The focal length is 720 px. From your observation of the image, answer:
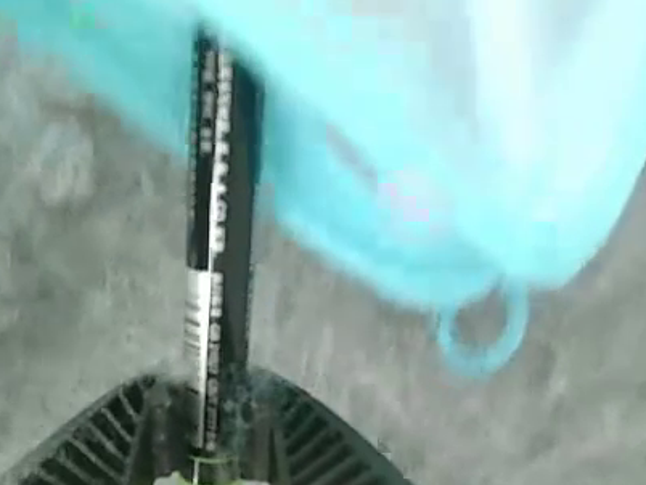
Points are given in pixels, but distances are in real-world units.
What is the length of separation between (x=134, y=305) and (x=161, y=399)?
0.101 m

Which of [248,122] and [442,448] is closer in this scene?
[248,122]

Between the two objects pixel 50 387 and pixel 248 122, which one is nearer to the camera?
pixel 248 122

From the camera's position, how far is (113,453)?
10.0 cm

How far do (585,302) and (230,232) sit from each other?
148 mm

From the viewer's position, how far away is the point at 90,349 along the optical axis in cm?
21.0

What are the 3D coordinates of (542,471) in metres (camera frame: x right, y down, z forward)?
(0.070, 0.073, 0.235)

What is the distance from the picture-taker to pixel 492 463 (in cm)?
23.3

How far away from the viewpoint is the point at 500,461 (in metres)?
0.233

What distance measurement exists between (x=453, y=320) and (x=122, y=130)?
11.2 centimetres

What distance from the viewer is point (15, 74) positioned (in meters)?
0.192

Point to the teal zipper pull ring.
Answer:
(478, 339)

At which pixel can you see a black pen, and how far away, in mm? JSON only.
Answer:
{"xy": [214, 257], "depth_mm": 111}

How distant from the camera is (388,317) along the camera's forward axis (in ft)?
0.719

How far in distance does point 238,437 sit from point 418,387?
0.116 m

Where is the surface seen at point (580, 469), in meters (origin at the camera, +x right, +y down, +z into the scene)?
(0.082, 0.073, 0.237)

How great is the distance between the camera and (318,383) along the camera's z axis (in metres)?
0.221

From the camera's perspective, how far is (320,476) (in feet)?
0.333

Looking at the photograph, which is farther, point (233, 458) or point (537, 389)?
point (537, 389)
